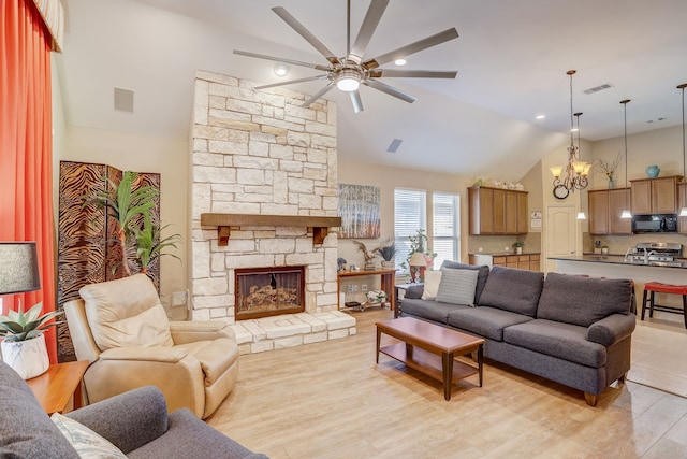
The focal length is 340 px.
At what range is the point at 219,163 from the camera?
163 inches

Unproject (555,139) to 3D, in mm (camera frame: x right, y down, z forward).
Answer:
(4654, -1979, 7402)

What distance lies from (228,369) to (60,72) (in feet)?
11.9

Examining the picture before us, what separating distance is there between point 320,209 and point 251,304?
1615 mm

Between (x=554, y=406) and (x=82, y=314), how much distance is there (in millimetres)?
3696

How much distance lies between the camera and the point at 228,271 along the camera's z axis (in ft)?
13.8

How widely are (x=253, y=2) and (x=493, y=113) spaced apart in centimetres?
453

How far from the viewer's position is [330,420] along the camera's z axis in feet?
8.28

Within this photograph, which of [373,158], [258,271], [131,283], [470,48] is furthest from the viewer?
[373,158]

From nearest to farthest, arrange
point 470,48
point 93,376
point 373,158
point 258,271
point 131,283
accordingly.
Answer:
1. point 93,376
2. point 131,283
3. point 470,48
4. point 258,271
5. point 373,158

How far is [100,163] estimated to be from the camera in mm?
4039

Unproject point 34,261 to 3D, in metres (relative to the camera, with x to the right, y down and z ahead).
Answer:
(-1.54, 0.16, 1.68)

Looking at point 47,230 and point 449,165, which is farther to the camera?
point 449,165

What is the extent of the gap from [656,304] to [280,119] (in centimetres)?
637

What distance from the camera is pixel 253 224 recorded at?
163 inches

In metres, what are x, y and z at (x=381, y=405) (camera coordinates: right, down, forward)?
(0.31, 1.43, 2.73)

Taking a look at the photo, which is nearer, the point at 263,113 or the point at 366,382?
the point at 366,382

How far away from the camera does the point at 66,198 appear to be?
3.67 m

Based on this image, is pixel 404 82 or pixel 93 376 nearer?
pixel 93 376

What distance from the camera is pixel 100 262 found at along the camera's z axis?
3.82 metres

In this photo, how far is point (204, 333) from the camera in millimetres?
3012

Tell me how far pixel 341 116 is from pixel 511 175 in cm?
488

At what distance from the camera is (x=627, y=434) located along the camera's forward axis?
232 centimetres
